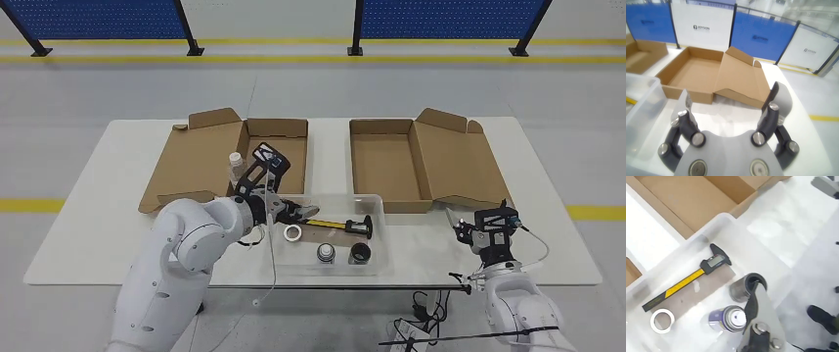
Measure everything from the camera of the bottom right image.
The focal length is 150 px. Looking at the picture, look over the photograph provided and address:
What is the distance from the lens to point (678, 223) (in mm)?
352

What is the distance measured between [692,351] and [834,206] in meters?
0.664

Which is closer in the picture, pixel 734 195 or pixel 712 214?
pixel 712 214

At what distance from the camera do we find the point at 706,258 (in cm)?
38.7

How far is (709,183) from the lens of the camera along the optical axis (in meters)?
0.494

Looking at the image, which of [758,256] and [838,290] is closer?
[758,256]

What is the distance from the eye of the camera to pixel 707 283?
36.2 centimetres

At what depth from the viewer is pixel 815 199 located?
629 millimetres

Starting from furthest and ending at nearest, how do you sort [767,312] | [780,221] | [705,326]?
[780,221], [705,326], [767,312]

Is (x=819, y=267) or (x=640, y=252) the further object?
(x=819, y=267)

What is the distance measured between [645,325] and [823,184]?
1.444 ft

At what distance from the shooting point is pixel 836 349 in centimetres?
122.7

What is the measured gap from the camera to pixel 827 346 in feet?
4.162

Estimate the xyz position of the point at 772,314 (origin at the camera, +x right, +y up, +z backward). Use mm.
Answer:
(25, -32, -106)

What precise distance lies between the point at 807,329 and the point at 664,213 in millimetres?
1304

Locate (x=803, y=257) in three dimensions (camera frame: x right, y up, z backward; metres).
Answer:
(0.594, 0.047, -1.545)

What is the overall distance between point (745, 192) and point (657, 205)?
0.240 meters

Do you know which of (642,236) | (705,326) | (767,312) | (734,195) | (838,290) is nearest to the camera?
(767,312)

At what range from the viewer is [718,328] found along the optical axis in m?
0.297

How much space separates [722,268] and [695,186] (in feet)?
0.893

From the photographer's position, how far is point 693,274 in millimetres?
350

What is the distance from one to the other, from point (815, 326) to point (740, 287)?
1.219m

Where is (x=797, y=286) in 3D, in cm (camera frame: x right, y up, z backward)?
(50.7, -18.6, -140.0)
